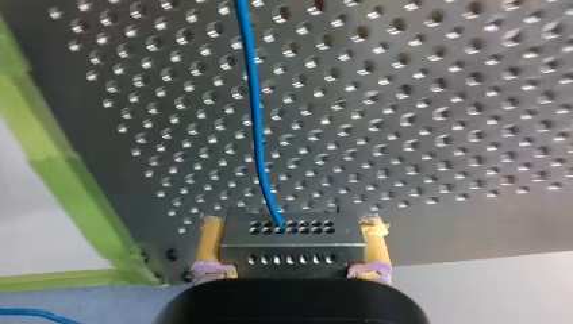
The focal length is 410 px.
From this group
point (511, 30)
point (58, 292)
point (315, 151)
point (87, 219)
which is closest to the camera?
point (511, 30)

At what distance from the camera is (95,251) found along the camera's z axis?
14.48 inches

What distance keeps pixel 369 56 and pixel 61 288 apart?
38.4cm

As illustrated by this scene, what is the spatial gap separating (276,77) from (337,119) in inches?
1.87

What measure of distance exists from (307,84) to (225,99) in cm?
5.4

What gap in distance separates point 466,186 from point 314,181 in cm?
10.6

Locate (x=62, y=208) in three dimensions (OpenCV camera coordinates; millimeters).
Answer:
(-186, 29, 337)

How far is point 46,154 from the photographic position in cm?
30.3

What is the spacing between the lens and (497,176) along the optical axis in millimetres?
276

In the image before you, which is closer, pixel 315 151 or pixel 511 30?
pixel 511 30

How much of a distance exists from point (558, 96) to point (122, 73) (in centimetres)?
26.3

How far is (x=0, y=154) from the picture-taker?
0.308 m

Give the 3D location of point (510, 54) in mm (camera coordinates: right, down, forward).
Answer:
(123, -66, 227)

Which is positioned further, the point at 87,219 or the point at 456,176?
the point at 87,219

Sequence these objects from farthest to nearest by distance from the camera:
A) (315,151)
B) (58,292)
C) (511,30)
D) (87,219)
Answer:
(58,292) → (87,219) → (315,151) → (511,30)

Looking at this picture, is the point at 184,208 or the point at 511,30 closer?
the point at 511,30

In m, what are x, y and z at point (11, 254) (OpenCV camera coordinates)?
(-0.261, 0.076, 0.384)

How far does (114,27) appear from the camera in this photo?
239 mm

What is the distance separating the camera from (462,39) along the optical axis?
0.225 m

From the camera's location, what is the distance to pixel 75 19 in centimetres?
23.9

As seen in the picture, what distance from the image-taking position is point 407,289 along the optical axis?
36.1 cm

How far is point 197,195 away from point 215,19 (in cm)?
13.5

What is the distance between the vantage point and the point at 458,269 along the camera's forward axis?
1.107 feet
